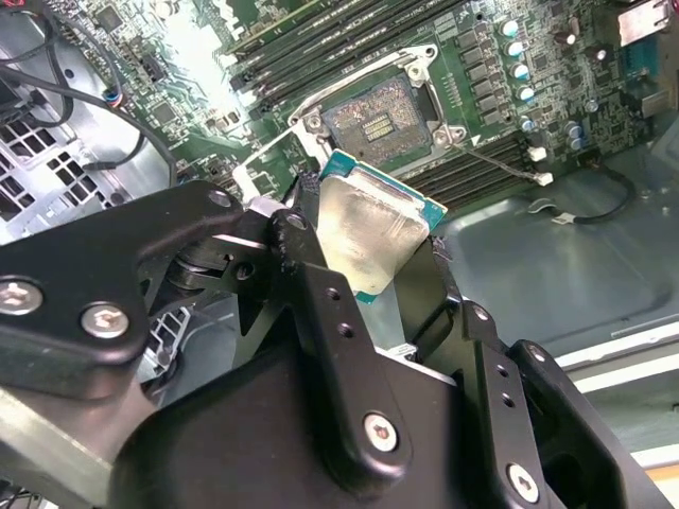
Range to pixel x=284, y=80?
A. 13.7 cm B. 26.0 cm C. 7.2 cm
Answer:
B
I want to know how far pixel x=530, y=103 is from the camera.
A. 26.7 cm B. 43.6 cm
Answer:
A
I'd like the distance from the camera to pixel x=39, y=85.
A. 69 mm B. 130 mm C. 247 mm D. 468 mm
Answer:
C
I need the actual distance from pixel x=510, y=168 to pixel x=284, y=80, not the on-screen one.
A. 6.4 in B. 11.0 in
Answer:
A
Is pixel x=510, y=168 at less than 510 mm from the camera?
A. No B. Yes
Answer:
B
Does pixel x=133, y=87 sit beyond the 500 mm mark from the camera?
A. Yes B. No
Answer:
B
